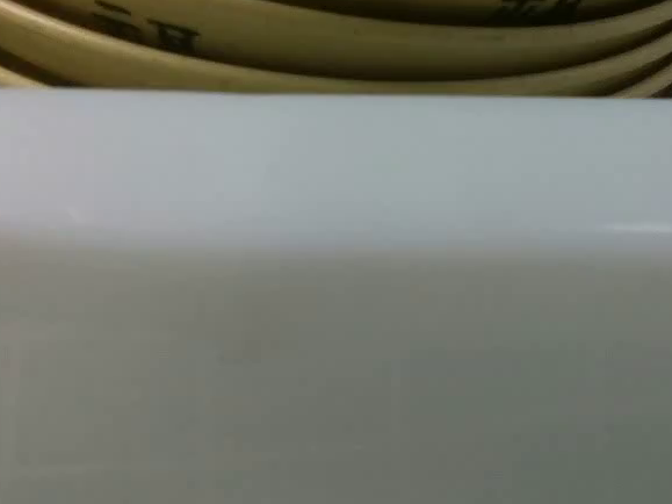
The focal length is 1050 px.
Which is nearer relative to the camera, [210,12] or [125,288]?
[125,288]

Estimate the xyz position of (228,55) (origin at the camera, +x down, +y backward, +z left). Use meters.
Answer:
(-0.037, -0.197, 0.020)

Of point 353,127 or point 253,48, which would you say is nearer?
point 353,127

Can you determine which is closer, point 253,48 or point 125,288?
point 125,288

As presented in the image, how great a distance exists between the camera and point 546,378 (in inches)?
5.75

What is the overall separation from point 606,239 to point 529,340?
21mm

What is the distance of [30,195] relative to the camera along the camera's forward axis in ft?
0.415

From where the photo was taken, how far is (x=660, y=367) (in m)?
0.142

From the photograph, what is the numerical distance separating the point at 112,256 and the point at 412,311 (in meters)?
0.038

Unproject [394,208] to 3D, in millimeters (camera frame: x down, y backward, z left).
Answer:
(-5, -124, -7)

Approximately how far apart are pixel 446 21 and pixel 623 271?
0.082 meters

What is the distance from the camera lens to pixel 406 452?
0.166m

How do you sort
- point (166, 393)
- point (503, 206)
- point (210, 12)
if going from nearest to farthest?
1. point (503, 206)
2. point (166, 393)
3. point (210, 12)

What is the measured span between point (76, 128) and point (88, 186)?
0.014 meters

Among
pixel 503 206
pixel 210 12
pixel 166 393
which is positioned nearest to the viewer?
pixel 503 206

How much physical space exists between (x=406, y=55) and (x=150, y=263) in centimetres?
8.2

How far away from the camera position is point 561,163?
13.0 cm

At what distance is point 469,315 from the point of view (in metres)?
0.135

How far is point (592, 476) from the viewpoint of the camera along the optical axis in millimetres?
169

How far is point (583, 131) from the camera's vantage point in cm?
13.4

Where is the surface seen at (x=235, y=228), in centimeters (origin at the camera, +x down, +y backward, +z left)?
(-0.3, -12.6, 1.2)

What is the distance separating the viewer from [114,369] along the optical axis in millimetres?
151

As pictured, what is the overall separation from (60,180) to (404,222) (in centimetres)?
4.1
